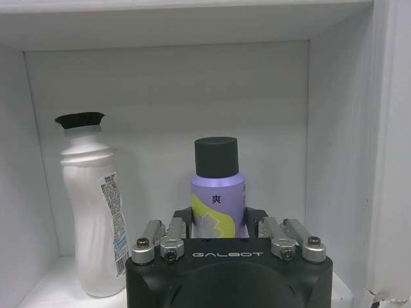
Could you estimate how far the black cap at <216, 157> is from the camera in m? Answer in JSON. {"estimate_m": 0.199}
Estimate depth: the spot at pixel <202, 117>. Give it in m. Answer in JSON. {"estimate_m": 0.249}
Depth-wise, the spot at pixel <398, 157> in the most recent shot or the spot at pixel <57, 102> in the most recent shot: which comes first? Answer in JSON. {"estimate": "spot at pixel <398, 157> in the most recent shot"}
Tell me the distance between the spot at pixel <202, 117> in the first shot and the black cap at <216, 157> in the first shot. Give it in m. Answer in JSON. {"estimate_m": 0.064}
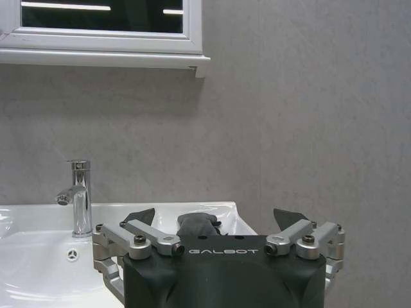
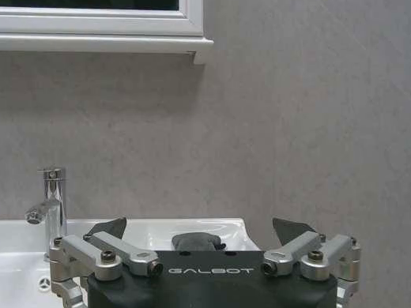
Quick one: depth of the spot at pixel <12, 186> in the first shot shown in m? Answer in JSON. {"estimate_m": 0.207}
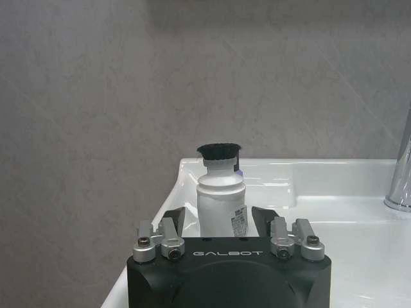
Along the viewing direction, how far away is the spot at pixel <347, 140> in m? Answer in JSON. {"estimate_m": 0.480}
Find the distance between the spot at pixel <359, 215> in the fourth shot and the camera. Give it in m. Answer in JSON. {"estimate_m": 0.408}
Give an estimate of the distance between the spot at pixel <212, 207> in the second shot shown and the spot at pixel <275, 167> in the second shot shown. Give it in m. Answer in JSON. {"estimate_m": 0.224}
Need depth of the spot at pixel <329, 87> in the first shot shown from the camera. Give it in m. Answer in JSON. {"estimate_m": 0.212}
